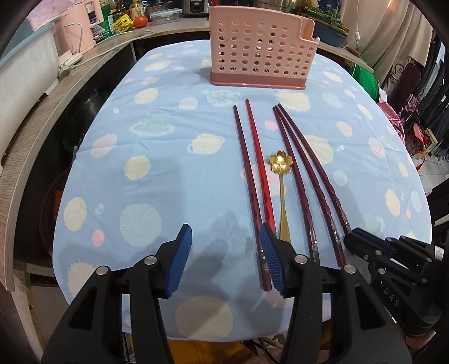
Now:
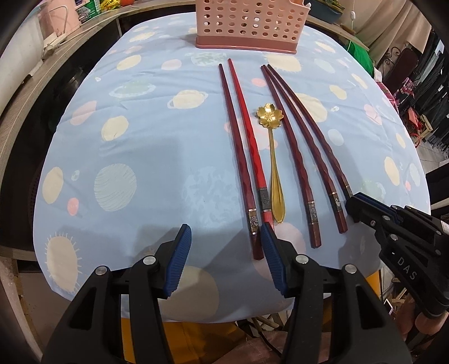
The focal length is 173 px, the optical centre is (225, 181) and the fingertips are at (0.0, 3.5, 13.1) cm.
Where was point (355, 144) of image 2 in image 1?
[358, 182]
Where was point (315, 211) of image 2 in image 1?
[317, 250]
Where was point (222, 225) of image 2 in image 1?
[237, 262]
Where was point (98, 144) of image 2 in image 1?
[121, 181]
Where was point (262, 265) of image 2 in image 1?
[270, 295]
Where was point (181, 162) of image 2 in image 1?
[202, 207]
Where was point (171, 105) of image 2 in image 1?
[191, 149]
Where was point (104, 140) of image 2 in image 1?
[127, 179]
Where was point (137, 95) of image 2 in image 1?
[157, 135]
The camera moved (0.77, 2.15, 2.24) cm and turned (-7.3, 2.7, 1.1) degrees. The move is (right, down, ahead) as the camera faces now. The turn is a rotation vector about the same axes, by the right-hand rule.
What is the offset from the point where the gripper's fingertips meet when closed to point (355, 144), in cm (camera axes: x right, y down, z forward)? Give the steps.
Same point in image 1: (358, 182)
Lens distortion: too large to triangulate
Estimated depth ≈ 17.1 cm
Right of the camera ≈ 16.8 cm
Down from the camera ≈ -4.8 cm
From the fingertips = (right, down, depth) - fingertips = (16.8, -4.8, 17.1) - (0.0, 3.5, 13.1) = (16.8, -8.3, 4.0) cm
Between the fingers? no
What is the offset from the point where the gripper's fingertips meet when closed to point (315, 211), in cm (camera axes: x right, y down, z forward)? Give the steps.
Same point in image 1: (317, 250)
Lens distortion: too large to triangulate
Estimated depth ≈ 13.4 cm
Right of the camera ≈ 7.8 cm
Down from the camera ≈ 2.6 cm
From the fingertips = (right, down, depth) - fingertips = (7.8, 2.6, 13.4) - (0.0, 3.5, 13.1) = (7.8, -0.9, 0.3) cm
Between the fingers? no
